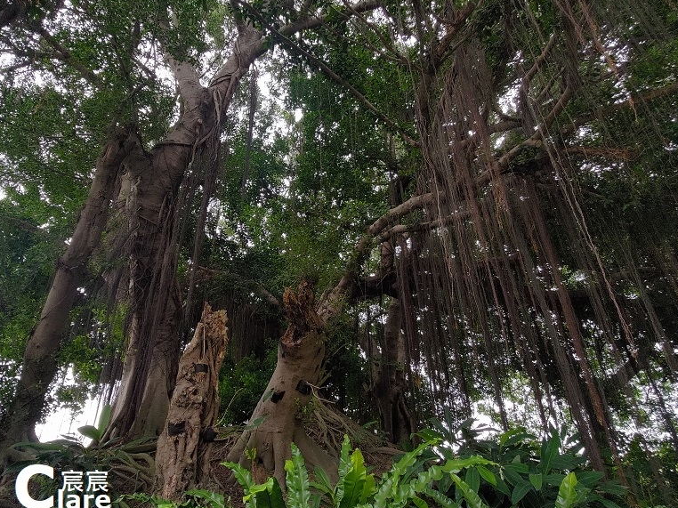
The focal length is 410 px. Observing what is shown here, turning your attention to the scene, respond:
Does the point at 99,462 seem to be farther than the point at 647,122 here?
No

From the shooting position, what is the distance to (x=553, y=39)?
2720 mm

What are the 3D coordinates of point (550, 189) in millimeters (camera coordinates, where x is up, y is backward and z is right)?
(507, -3318, 1627)

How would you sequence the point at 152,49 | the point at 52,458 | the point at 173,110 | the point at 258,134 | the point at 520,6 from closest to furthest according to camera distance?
the point at 52,458
the point at 520,6
the point at 152,49
the point at 173,110
the point at 258,134

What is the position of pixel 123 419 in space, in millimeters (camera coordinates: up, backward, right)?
(-1288, -3070, -1689)

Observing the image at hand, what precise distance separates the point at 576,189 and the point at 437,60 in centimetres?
143

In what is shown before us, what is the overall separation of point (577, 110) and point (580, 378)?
7.32 ft

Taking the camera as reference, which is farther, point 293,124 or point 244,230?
point 293,124

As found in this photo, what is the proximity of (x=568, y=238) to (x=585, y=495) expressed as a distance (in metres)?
2.14

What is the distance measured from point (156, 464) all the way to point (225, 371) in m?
2.46

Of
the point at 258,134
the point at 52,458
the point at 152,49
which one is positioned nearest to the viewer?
the point at 52,458

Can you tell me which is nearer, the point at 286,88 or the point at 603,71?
the point at 603,71

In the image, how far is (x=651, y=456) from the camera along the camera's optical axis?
8.68ft

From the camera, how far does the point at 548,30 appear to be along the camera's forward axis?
122 inches

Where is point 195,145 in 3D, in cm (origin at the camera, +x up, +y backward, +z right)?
(108, -397, -144)

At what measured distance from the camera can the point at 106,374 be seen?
3210 millimetres

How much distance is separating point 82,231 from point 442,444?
3028 millimetres

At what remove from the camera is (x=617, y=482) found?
220 cm

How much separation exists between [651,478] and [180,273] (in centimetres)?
400

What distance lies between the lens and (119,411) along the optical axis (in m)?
3.10

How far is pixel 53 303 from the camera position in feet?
9.84

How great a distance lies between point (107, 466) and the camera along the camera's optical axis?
2.52 metres

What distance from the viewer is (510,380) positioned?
406 cm
